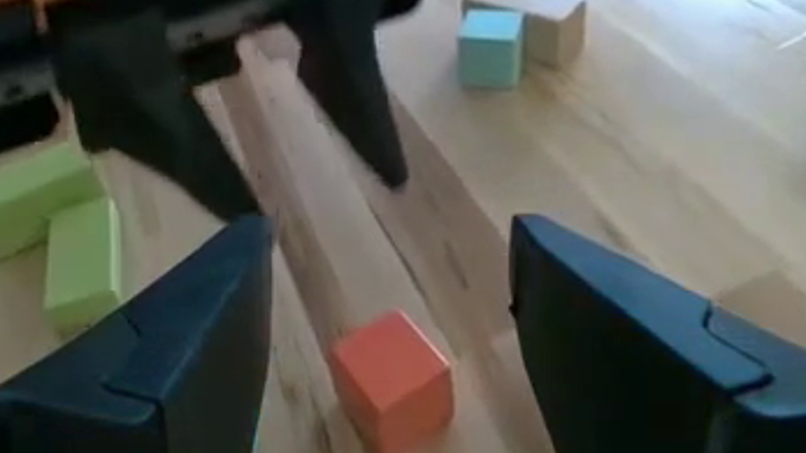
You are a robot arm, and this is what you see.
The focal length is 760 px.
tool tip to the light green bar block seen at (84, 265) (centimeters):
24.1
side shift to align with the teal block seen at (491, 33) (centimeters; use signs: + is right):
7.2
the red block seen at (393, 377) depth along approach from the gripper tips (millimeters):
97
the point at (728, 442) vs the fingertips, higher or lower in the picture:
lower
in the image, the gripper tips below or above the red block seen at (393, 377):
above
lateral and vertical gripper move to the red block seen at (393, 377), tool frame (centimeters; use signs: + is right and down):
[1.0, 10.4]
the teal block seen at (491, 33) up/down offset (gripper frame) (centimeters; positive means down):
4.0
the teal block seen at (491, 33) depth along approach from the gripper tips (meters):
0.279
